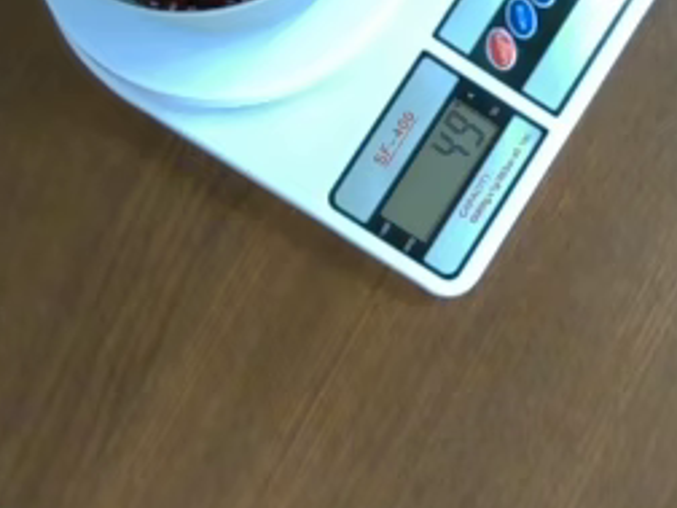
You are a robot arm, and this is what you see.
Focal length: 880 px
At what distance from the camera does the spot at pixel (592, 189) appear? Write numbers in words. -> thirteen inches
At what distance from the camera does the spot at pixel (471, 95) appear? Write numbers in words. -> thirteen inches
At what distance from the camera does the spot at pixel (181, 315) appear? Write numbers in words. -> fourteen inches
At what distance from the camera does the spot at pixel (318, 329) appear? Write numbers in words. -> thirteen inches
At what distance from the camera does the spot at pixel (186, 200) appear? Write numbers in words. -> fourteen inches
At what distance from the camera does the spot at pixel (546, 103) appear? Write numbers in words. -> thirteen inches
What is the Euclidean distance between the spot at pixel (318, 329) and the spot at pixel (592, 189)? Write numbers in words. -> five inches
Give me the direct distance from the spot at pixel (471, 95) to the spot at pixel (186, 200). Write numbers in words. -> five inches
